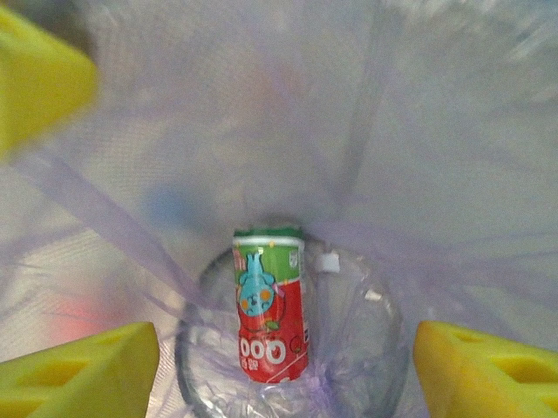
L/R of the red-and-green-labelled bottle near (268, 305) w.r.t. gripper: Left
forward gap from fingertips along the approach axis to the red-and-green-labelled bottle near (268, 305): 0.144 m
